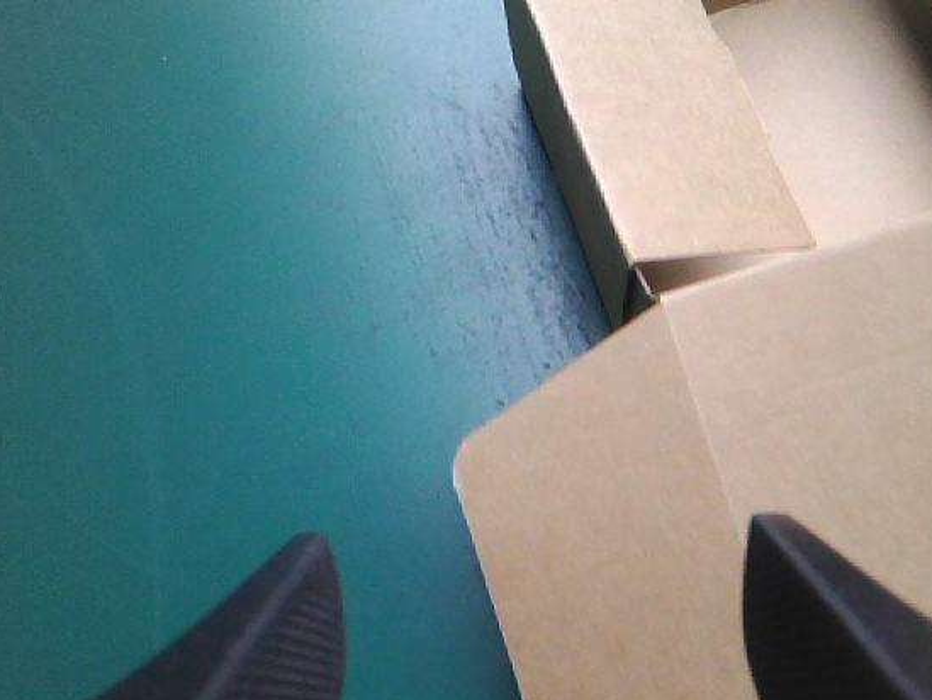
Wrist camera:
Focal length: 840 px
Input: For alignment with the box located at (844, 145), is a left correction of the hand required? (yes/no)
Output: no
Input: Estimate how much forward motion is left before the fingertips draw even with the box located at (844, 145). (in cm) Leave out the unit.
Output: 35.4
